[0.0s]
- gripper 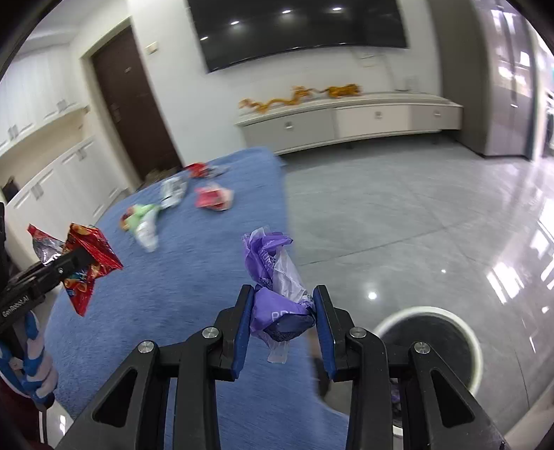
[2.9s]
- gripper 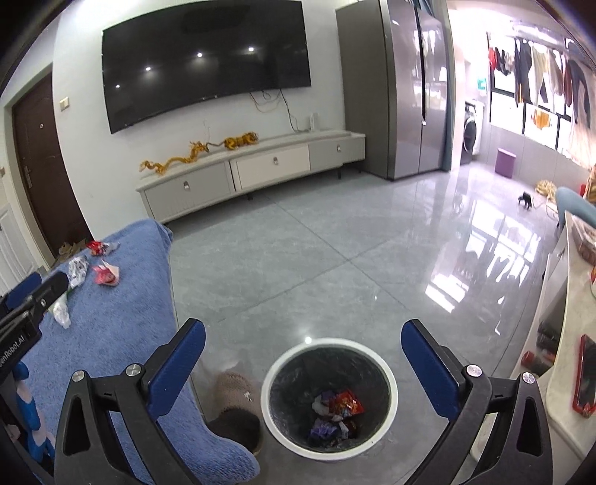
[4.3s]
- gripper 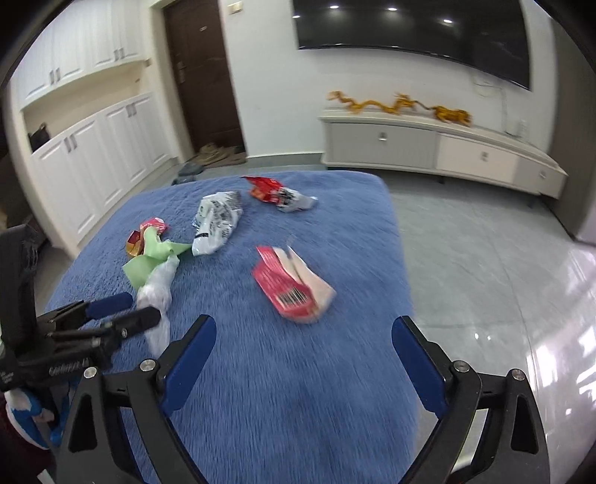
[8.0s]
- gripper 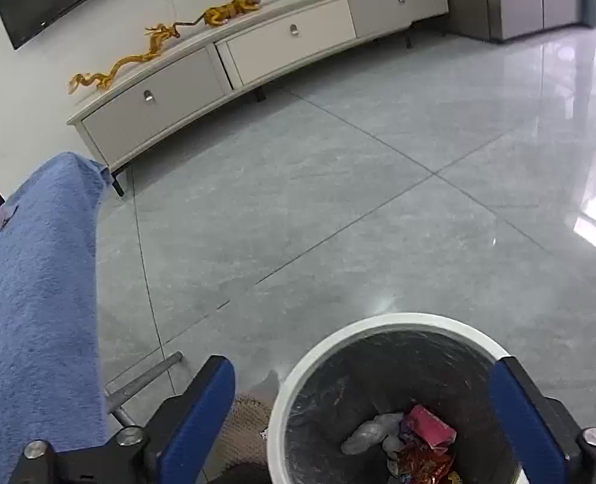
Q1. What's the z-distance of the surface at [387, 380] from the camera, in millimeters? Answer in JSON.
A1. {"answer_mm": 409}

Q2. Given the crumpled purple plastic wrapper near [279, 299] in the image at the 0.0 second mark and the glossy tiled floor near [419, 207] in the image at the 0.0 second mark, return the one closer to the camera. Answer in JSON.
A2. {"answer": "crumpled purple plastic wrapper"}

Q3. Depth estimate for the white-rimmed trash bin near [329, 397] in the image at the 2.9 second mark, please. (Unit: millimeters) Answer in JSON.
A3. {"answer_mm": 498}

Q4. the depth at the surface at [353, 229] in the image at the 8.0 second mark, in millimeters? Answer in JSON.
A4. {"answer_mm": 834}

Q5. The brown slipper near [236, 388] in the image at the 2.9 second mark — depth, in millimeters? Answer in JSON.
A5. {"answer_mm": 540}

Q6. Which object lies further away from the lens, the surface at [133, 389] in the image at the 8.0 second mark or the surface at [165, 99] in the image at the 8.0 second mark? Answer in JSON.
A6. {"answer": "surface at [165, 99] in the image at the 8.0 second mark"}

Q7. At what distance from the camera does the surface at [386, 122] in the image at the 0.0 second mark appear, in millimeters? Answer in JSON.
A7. {"answer_mm": 1277}

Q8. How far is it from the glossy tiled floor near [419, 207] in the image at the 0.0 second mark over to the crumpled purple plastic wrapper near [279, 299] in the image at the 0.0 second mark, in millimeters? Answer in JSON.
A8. {"answer_mm": 1050}

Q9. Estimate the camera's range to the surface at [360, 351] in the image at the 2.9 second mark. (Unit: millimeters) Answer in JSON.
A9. {"answer_mm": 415}

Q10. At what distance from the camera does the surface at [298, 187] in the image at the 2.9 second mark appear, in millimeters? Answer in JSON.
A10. {"answer_mm": 1808}

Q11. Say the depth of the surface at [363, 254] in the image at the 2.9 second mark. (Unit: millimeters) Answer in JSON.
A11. {"answer_mm": 1067}

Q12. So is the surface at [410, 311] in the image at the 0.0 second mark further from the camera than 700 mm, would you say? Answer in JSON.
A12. {"answer": false}

